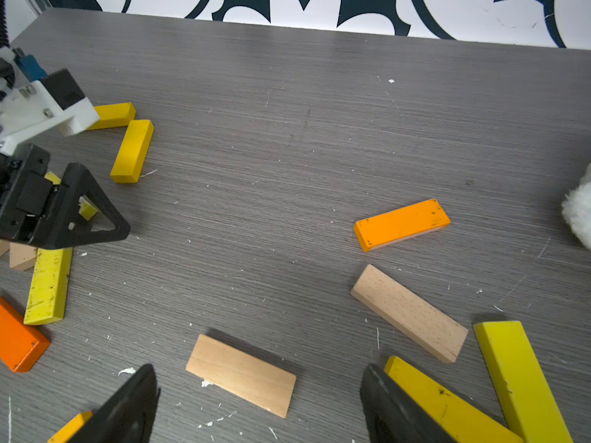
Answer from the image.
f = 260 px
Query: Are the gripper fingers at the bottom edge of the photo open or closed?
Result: Open
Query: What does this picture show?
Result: Yellow, orange and natural wood blocks lie scattered on a gray wood-grain surface, with a white and black robot gripper at the left and two dark gripper fingers at the bottom edge.
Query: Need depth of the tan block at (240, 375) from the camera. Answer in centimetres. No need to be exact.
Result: Estimated at 21 centimeters.
